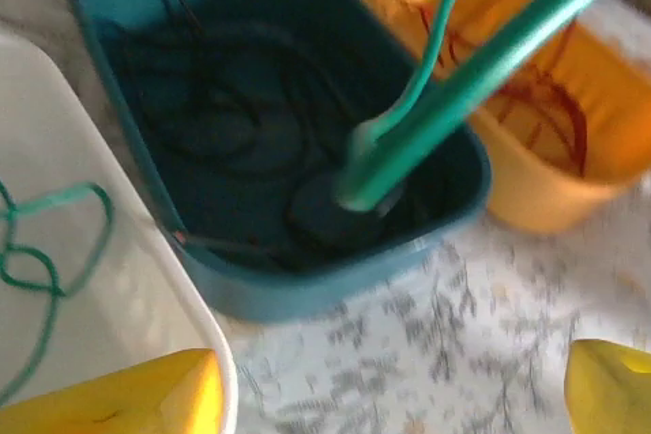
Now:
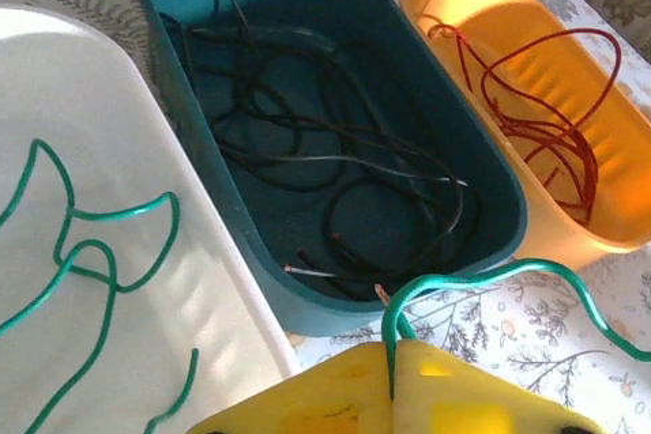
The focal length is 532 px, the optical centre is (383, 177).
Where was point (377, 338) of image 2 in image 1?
[355, 315]
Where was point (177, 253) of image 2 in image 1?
[118, 252]
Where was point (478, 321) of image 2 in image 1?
[465, 288]
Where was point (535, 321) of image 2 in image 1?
[530, 283]
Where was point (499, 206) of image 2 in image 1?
[465, 163]
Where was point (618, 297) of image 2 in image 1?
[623, 250]
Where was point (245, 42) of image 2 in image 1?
[200, 43]
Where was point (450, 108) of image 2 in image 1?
[406, 73]
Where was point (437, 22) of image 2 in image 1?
out of view
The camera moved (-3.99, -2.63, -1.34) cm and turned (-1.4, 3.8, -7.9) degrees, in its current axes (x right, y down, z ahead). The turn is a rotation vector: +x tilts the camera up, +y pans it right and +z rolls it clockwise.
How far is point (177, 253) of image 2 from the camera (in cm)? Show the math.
Match in image 1: (118, 252)
Lens distortion: small
Corrected for the turn = (118, 252) rotated by (1.4, -3.8, 7.9) degrees = (66, 200)
Shift in x = 66 - 177 = -111 px
Pixels from centre = 66 - 383 = -317 px
Depth = (focal length * move right - pixels from centre * move ahead) / shift = (532 * (-3.99) - (-317) * (-1.34)) / (-111) = (-2122.68 - 424.78) / (-111) = -2547.46 / (-111) = 23.0 cm
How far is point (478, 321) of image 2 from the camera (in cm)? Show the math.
Match in image 1: (465, 288)
Lens distortion: small
Corrected for the turn = (465, 288) rotated by (1.4, -3.8, 7.9) degrees = (414, 281)
Shift in x = 414 - 478 = -64 px
Pixels from centre = 414 - 383 = 31 px
Depth = (focal length * move right - pixels from centre * move ahead) / shift = (532 * (-3.99) - 31 * (-1.34)) / (-64) = (-2122.68 - (-41.54)) / (-64) = -2081.14 / (-64) = 32.5 cm
